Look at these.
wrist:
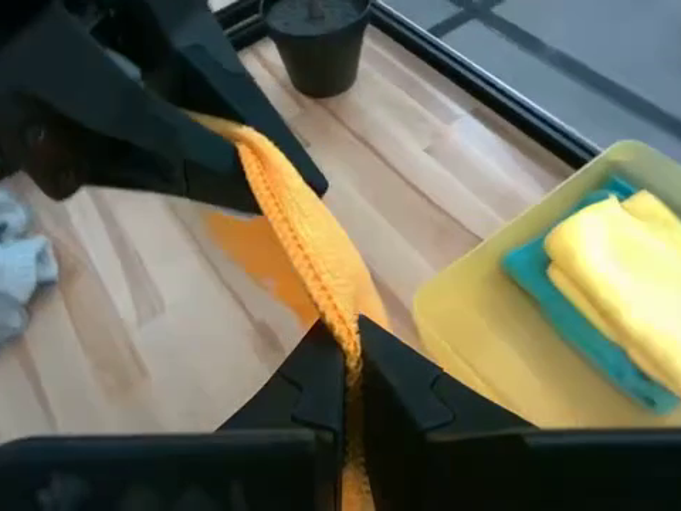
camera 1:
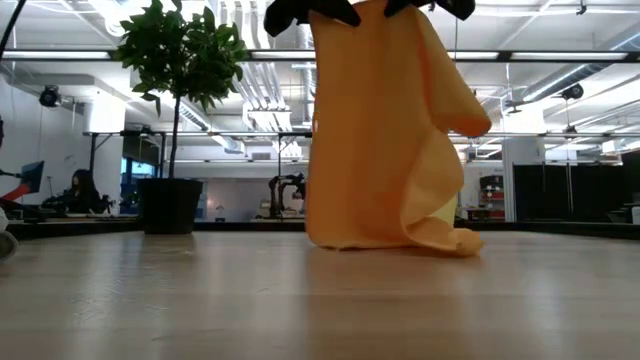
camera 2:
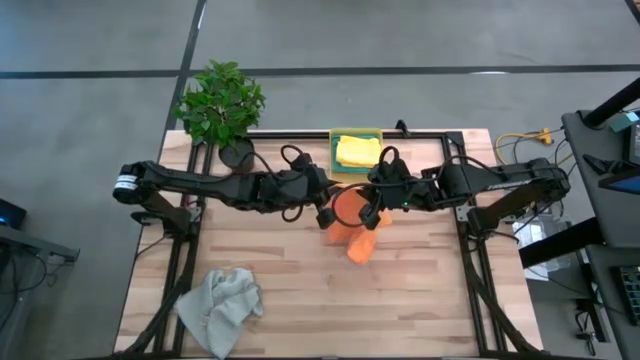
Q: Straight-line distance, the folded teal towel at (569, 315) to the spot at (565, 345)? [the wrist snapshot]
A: around 2.6 cm
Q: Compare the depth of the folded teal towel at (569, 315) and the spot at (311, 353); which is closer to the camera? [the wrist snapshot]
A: the spot at (311, 353)
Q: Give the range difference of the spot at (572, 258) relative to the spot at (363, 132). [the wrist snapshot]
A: around -15.1 cm
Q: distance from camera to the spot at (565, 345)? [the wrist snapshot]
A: around 39.2 cm
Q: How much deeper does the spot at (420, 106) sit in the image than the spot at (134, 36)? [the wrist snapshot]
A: around 41.4 cm
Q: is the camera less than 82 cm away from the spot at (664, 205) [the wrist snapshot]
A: yes
